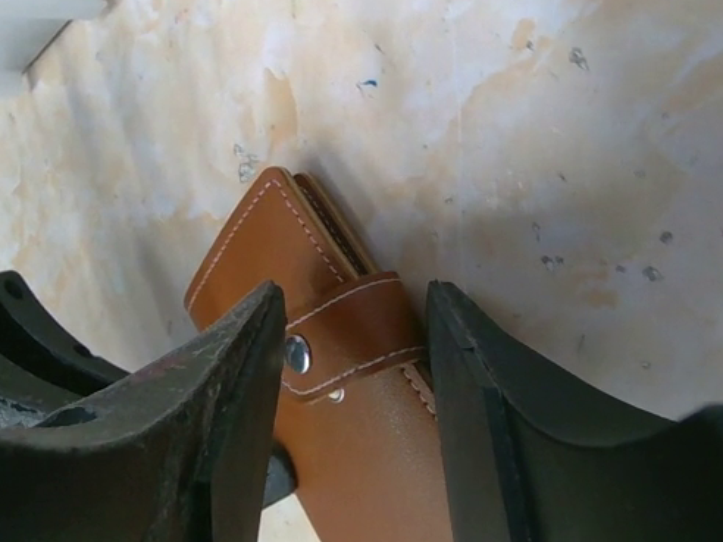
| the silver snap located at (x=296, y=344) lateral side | Left |
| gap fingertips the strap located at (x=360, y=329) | 0.3 in |
